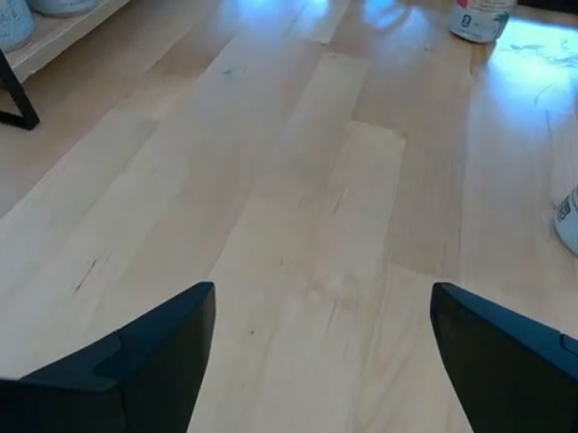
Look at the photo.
Operator: The blue-white can at (1, 19) — how much sideways and how much up or down to line up? A rough figure will do.
Robot: left: 20 cm, then up: 10 cm
Operator: Looking down the gripper's axis, how far ahead of the tips is the blue-white can at (1, 19)? A rough figure will do.
Robot: about 20 cm
